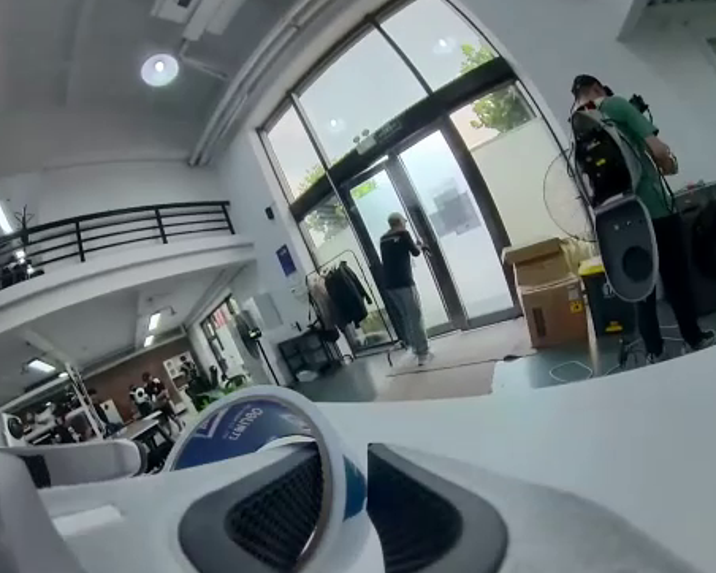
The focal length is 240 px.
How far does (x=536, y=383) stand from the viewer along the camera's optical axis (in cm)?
131.2

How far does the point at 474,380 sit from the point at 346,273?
1950 millimetres

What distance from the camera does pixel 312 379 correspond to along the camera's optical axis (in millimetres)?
3570

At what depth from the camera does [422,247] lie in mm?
2943

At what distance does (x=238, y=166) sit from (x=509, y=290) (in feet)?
15.620

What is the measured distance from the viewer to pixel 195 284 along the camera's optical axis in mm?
4539

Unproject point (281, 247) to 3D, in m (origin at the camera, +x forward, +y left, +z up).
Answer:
(3.865, 1.250, 0.656)

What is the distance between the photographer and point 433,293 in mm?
3025

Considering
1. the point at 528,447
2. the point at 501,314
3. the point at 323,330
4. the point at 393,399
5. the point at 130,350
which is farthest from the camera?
the point at 130,350

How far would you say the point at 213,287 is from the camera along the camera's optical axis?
201.93 inches

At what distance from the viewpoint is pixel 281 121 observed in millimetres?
3759

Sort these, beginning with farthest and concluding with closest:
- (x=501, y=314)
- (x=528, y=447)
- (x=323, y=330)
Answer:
(x=323, y=330) > (x=501, y=314) > (x=528, y=447)

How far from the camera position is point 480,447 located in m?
0.238

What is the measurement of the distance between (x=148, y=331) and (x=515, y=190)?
24.595 feet

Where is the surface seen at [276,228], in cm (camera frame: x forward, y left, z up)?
(383.6, 132.1, 97.0)

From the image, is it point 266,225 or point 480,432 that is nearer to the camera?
point 480,432

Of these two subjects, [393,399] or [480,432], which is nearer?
[480,432]

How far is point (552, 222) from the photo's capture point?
214.8 centimetres

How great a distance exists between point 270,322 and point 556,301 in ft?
13.236

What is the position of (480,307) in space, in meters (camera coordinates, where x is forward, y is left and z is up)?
(2.728, -1.482, -0.225)

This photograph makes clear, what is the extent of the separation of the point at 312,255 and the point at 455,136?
2.625 metres

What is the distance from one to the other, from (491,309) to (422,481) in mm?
3023

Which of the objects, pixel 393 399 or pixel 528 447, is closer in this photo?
pixel 528 447
